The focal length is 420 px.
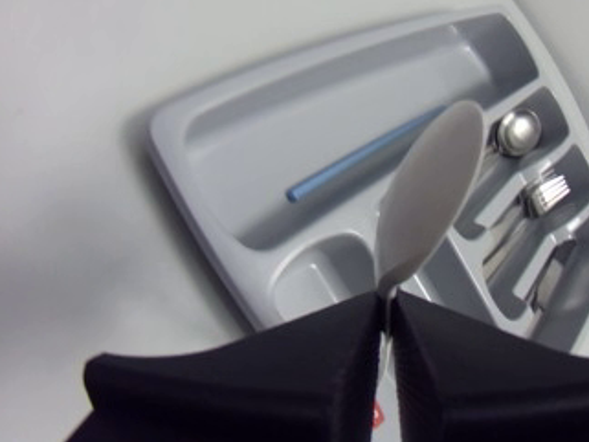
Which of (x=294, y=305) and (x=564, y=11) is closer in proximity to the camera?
(x=294, y=305)

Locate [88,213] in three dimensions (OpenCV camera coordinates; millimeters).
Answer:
(-102, -2, 189)

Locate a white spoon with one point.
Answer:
(428,195)

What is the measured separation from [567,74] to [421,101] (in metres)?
0.406

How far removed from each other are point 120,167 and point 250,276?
0.288ft

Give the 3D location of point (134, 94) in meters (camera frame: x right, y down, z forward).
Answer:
(-0.091, -0.066, 0.212)

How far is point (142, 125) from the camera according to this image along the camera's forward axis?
21.1cm

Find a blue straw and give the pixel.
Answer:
[355,156]

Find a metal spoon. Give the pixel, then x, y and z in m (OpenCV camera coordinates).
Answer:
(516, 129), at (0.206, -0.086, 0.345)

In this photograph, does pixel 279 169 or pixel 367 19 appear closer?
pixel 279 169

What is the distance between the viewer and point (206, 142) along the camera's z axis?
0.221 m

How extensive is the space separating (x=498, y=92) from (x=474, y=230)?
0.190m

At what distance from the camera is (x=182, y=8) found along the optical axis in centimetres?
23.6

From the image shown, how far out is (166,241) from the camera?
0.204m

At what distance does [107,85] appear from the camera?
0.673ft

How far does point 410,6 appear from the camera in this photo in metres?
0.349

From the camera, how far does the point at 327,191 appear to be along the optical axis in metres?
0.251

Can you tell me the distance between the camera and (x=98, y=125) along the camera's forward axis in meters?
0.199

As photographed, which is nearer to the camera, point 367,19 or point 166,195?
point 166,195

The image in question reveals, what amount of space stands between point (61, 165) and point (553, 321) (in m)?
0.374
